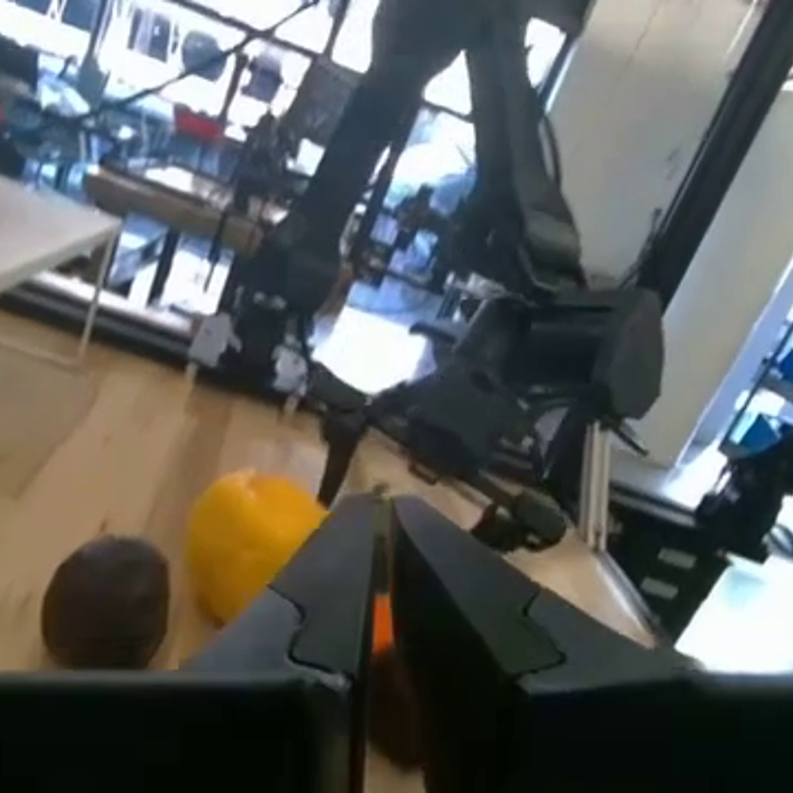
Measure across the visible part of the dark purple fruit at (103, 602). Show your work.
Actual span ≈ 5.2 cm
Opposite edges: (45, 602), (168, 602)
Apparent span = 168 − 45 = 123 px
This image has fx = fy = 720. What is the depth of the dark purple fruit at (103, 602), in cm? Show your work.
Depth = focal length × actual span ÷ apparent span = 720 × 5.2 ÷ 123 = 30.4 cm
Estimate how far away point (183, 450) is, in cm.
56.7
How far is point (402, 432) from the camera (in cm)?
46.0
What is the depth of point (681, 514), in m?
0.826
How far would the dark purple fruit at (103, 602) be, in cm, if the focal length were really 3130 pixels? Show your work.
Depth = focal length × actual span ÷ apparent span = 3130 × 5.2 ÷ 123 = 132.3 cm
